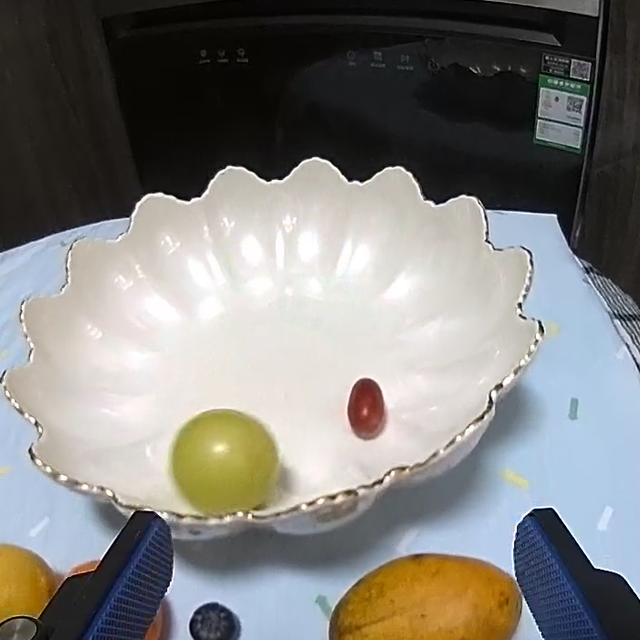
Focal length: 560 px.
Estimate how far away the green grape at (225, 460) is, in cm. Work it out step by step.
Real span: about 4.7 cm
Endpoints: (170, 469), (277, 452)
Span in pixels = sqrt((277 - 170)^2 + (469 - 452)^2) = 108 px
Depth = focal length * real span / span in pixels = 560 * 4.7 / 108 = 24.4 cm
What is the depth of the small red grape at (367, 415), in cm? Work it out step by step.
Real span: about 3.1 cm
Endpoints: (358, 380), (373, 437)
Span in pixels = sqrt((373 - 358)^2 + (437 - 380)^2) = 59 px
Depth = focal length * real span / span in pixels = 560 * 3.1 / 59 = 29.4 cm
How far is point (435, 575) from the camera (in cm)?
20.3
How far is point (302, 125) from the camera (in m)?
0.566
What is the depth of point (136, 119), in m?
0.674
